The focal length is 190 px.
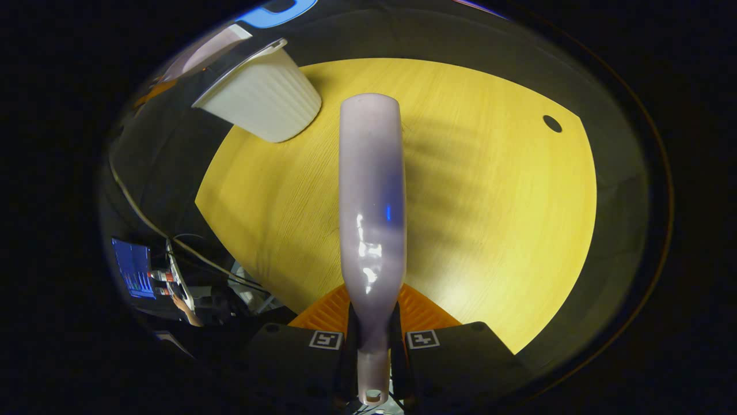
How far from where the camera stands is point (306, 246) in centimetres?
31.4

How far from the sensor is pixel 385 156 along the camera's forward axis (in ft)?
0.32

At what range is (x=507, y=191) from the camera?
231 millimetres

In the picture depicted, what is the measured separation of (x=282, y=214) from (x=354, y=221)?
0.950 feet

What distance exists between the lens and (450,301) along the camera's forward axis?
234 millimetres

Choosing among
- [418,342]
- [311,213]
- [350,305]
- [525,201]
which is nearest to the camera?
[418,342]

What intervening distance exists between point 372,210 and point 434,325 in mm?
81

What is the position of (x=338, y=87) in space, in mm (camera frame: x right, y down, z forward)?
(-77, -347, 353)

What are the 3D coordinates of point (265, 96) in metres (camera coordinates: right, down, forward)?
(-0.176, -0.221, 0.215)

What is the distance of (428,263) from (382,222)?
0.19m

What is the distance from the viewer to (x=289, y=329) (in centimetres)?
6.7

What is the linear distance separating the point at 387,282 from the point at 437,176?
0.730 feet

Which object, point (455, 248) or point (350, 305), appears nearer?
point (350, 305)

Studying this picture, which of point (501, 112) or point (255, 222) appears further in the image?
point (255, 222)

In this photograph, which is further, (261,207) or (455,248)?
(261,207)

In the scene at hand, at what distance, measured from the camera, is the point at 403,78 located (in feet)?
1.02

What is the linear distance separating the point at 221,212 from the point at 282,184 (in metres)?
0.26

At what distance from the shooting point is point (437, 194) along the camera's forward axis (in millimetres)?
264

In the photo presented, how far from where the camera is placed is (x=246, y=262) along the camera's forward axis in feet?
1.16

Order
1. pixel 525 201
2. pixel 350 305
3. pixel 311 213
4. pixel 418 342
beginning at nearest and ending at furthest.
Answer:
pixel 418 342 < pixel 350 305 < pixel 525 201 < pixel 311 213

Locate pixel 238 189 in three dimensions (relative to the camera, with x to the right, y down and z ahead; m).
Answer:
(-0.336, -0.064, 0.384)

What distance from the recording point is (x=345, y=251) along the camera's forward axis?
10.1cm

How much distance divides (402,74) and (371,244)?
451 millimetres
